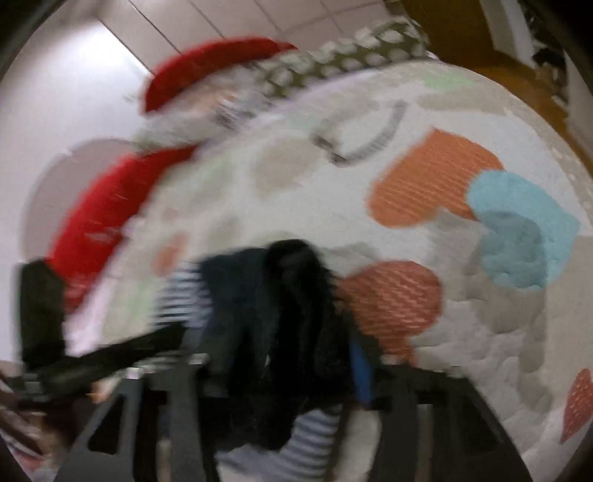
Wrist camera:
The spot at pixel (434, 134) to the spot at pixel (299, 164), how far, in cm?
Roughly 14.9 centimeters in a straight line.
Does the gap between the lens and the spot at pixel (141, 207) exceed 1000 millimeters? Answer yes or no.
No.
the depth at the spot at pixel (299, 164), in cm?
The camera is 24.3 centimeters from the spot at pixel (299, 164).
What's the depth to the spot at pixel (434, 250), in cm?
That's 11.8 centimeters.
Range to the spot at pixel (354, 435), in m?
It's about 0.088 meters away.
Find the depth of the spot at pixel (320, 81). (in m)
I'd estimate 0.381 meters.
